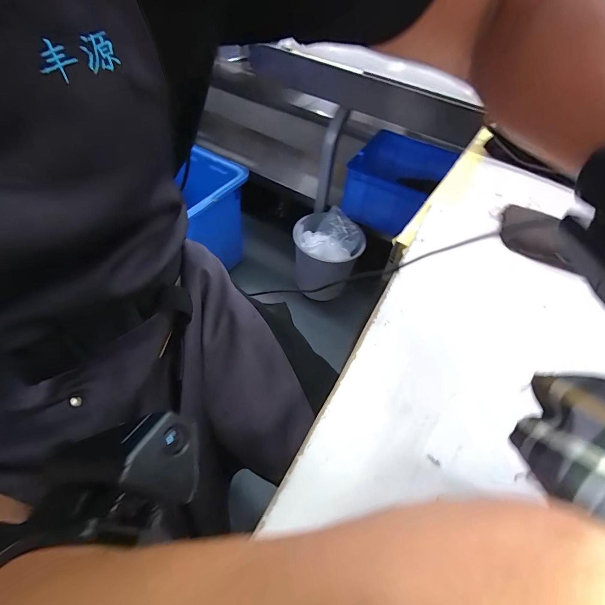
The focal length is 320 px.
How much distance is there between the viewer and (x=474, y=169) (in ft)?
1.889

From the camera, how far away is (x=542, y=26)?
19.7 cm

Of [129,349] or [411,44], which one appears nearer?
[411,44]

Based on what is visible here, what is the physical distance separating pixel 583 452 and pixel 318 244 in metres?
0.997

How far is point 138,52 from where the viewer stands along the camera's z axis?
18.4cm

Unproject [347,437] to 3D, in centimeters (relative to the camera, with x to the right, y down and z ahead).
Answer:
(3.7, 11.2, 26.2)

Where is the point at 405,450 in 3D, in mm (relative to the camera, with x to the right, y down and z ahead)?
(84, 121, 258)

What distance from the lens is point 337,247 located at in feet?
3.677

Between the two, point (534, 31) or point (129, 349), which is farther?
point (129, 349)

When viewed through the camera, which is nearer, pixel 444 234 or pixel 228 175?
pixel 444 234

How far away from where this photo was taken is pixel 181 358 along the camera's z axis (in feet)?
1.164

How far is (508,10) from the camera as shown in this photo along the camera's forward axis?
208 mm

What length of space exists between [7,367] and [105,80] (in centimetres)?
26.0

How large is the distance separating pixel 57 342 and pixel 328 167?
1013 mm

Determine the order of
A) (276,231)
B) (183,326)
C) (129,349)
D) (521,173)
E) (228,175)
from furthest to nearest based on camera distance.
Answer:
(276,231) → (228,175) → (521,173) → (183,326) → (129,349)

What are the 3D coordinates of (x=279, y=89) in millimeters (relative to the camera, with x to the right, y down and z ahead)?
(-142, -1298, 1929)

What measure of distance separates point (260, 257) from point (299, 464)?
4.630ft

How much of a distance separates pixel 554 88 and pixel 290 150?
172.3cm

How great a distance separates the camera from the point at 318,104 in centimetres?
177.0

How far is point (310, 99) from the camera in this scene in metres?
1.771

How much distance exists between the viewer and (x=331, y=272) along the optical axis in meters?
1.262

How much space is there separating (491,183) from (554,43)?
0.421 m

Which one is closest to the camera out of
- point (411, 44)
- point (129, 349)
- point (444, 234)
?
point (411, 44)
